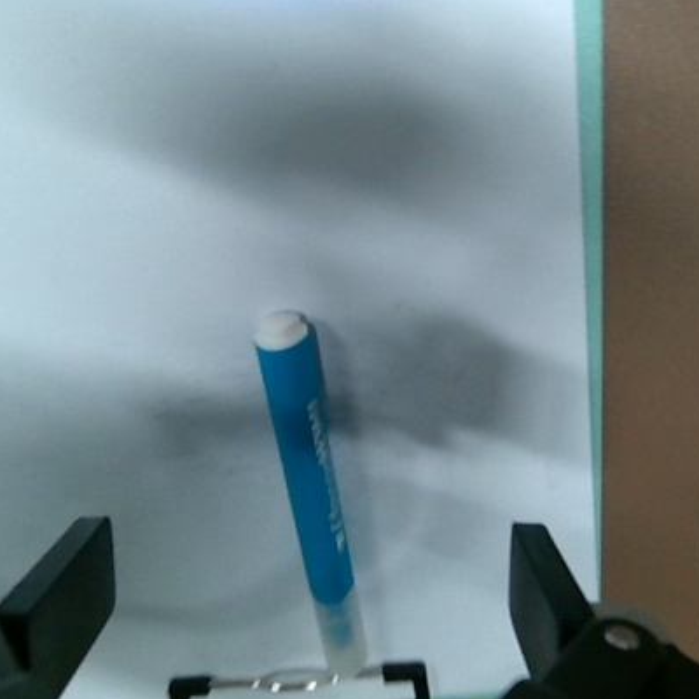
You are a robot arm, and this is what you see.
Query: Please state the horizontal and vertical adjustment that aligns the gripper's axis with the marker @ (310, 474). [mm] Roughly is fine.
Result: left 4 mm and up 2 mm
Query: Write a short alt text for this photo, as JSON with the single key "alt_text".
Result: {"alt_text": "A blue marker with a white end lies on a white surface between two black gripper fingers."}
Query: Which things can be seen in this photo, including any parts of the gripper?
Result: A marker, a white sheet-like surface with a green edge, a brown surface, black gripper fingers and a metal and black piece at the bottom edge are in view.
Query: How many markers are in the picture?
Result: There is one marker.
